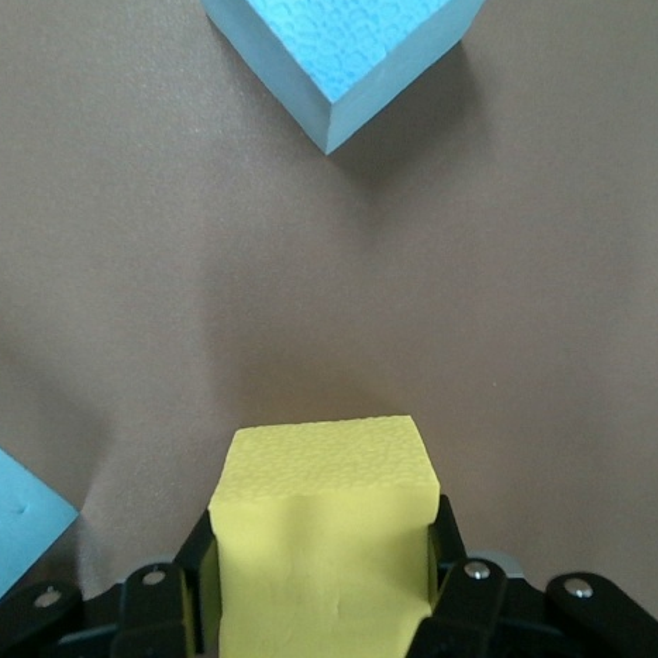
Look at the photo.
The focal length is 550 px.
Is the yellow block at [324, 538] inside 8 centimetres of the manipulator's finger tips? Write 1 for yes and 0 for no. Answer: 1
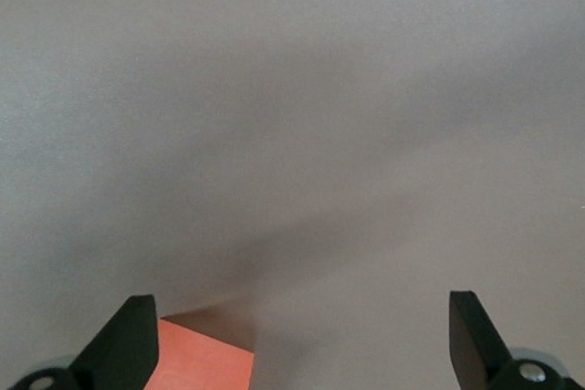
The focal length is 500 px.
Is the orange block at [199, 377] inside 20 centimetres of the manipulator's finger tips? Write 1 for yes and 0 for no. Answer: 1
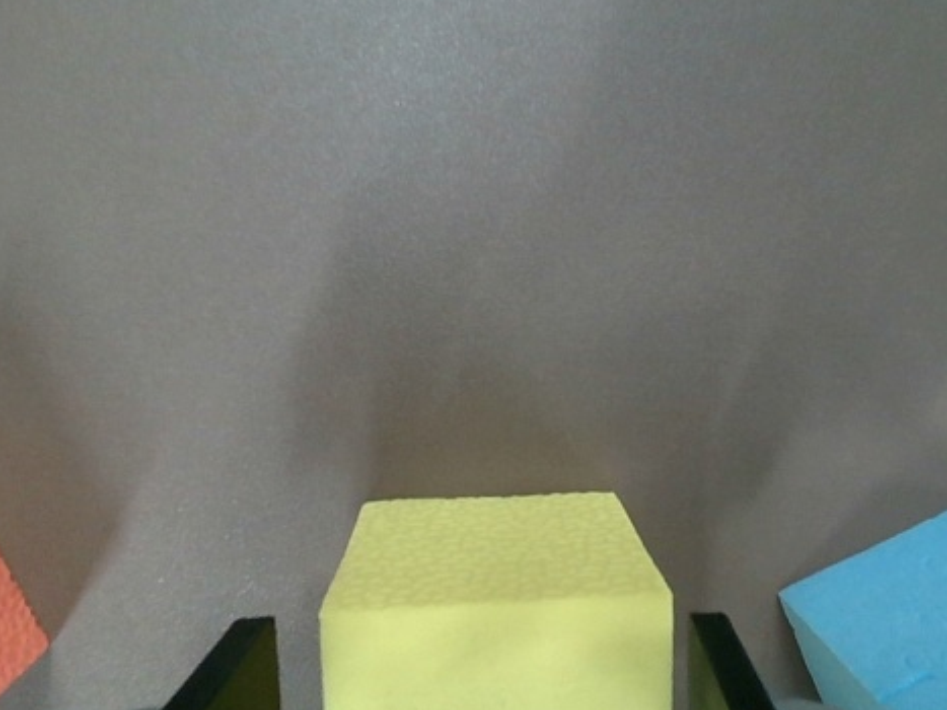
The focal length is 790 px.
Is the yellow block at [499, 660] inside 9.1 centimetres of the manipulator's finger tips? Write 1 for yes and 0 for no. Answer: 1
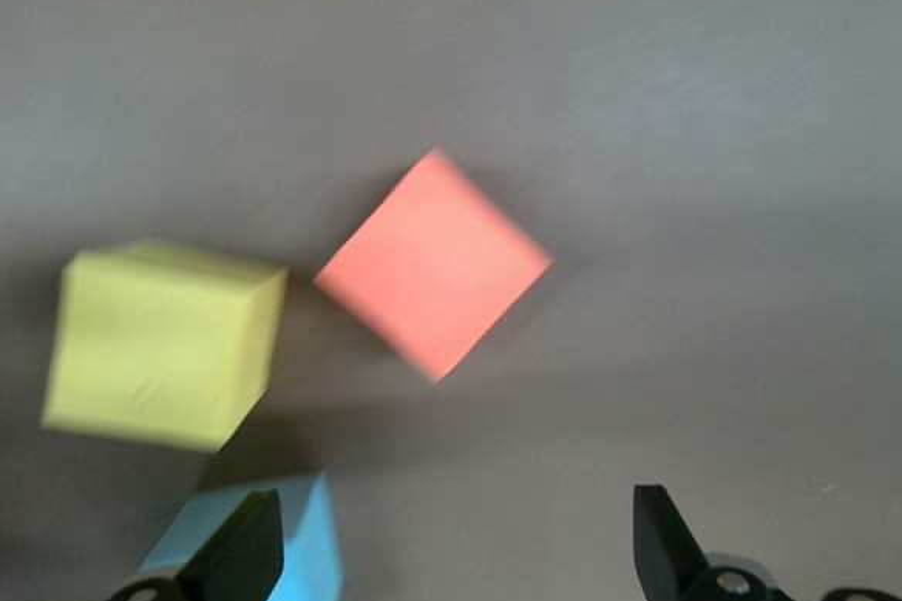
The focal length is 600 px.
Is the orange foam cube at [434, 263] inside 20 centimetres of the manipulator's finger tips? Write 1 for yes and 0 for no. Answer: 1
